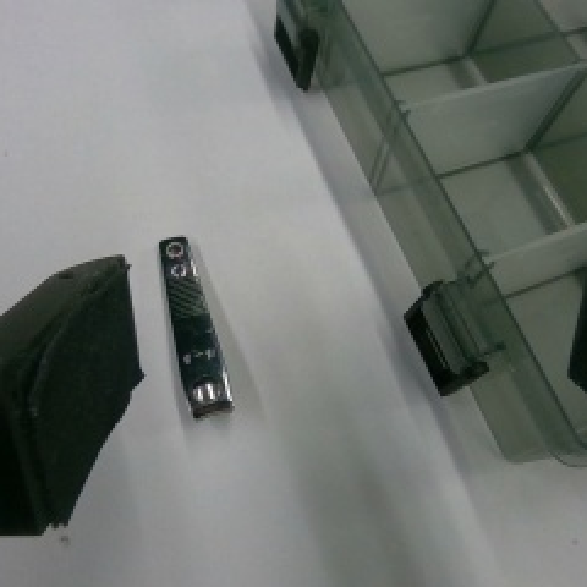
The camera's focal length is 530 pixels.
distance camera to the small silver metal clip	0.149 metres
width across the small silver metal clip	0.011 metres
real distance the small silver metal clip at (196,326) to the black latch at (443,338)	0.067 metres
